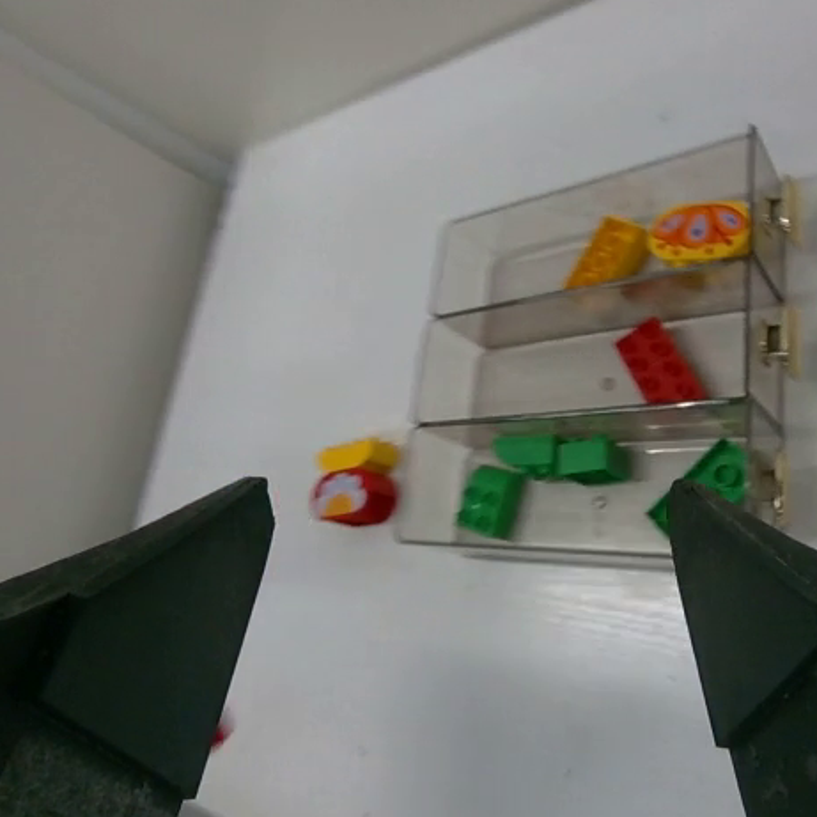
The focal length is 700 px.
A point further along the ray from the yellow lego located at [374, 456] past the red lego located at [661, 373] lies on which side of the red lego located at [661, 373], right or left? right
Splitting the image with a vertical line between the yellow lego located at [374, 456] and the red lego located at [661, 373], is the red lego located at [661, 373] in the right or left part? right
